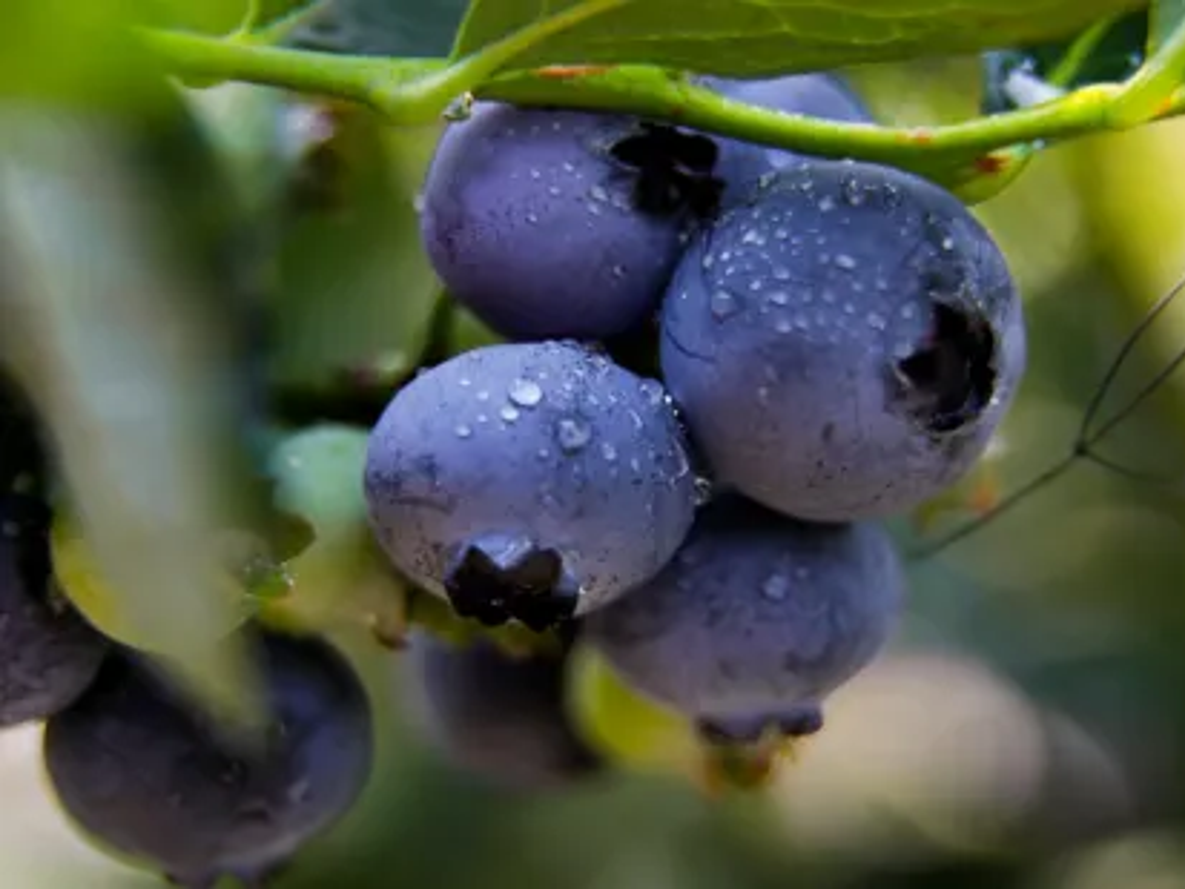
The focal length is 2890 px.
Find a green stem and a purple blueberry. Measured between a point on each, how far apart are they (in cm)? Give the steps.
Green stem: at (810, 136), depth ≈ 12.4 cm
Purple blueberry: at (842, 342), depth ≈ 12.2 cm
Offset across the image ≈ 0.9 cm
Depth offset = 12.4 - 12.2 = 0.2 cm
Distance = sqrt(offset across the image^2 + depth offset^2) = sqrt(0.9^2 + 0.2^2) = 0.9 cm
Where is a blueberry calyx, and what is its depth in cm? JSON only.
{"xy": [512, 586], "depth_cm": 11.8}
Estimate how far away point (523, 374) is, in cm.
12.1
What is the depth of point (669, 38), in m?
0.119
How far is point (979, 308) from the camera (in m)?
0.123
